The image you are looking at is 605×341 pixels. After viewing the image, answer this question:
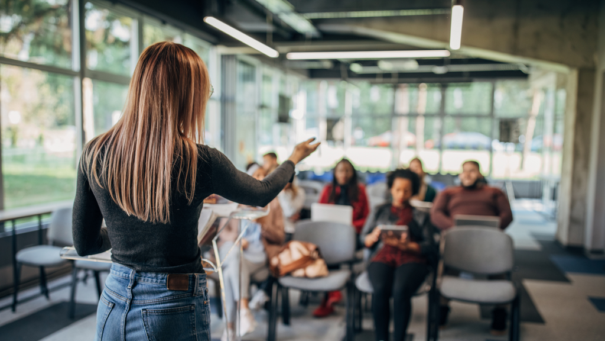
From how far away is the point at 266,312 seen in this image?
3.79 m

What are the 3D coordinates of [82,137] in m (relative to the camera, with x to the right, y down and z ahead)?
(-2.75, -0.41, 5.18)

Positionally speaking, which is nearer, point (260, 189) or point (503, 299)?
point (260, 189)

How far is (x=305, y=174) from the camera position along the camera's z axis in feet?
34.3

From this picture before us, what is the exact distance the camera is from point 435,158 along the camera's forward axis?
43.3 feet

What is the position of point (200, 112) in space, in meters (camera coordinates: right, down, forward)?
(-0.29, -0.16, 1.17)

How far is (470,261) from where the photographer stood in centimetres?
337

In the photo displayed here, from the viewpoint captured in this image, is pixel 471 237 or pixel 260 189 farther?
pixel 471 237

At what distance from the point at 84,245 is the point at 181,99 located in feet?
1.72

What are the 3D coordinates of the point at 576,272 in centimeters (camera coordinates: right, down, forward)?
(351, 131, 532)

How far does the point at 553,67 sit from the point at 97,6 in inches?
271

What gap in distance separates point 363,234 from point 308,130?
10.6 meters

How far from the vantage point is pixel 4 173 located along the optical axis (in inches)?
172

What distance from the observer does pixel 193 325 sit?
1.17 meters

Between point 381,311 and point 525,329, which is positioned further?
point 525,329

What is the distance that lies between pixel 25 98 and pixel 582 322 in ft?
19.7

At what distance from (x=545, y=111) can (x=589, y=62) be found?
5.90m

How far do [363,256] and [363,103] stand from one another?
398 inches

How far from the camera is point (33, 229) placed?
4516 millimetres

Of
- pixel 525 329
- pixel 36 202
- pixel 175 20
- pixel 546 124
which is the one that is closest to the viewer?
pixel 525 329

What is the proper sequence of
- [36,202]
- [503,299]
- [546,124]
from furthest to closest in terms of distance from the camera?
[546,124] → [36,202] → [503,299]

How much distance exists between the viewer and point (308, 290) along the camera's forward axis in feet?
10.1

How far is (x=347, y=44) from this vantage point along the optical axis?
8109mm
